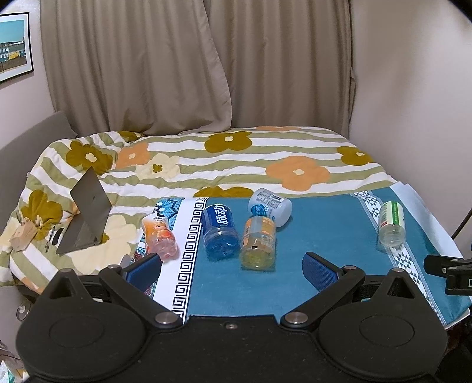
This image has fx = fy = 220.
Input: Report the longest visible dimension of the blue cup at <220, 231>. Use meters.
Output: 0.105 m
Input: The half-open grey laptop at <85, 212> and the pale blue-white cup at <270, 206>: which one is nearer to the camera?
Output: the pale blue-white cup
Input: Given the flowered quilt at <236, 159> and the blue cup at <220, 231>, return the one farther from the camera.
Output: the flowered quilt
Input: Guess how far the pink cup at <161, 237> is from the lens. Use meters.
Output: 0.370 m
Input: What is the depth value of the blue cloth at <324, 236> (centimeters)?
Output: 41.7 cm
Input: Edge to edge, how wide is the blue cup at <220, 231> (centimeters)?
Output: 5.7 cm
